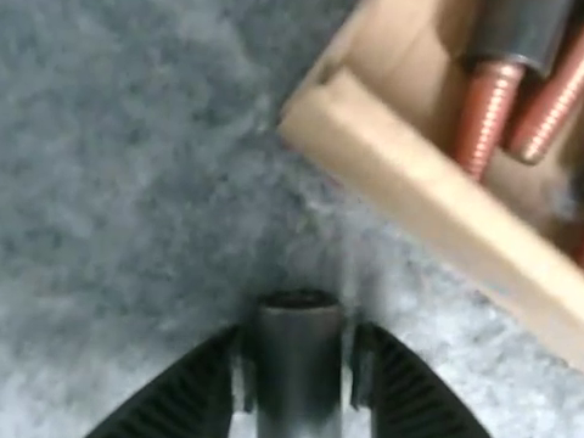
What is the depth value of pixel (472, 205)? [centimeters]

I'd estimate 6.3 centimeters.

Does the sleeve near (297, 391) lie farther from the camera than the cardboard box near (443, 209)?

Yes

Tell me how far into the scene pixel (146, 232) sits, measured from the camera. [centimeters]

Its depth is about 10.9 centimeters.

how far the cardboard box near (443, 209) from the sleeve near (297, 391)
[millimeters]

roughly 51 millimeters

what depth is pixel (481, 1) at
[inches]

Roughly 4.0 inches.

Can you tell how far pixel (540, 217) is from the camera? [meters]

The camera is 0.116 meters from pixel (540, 217).

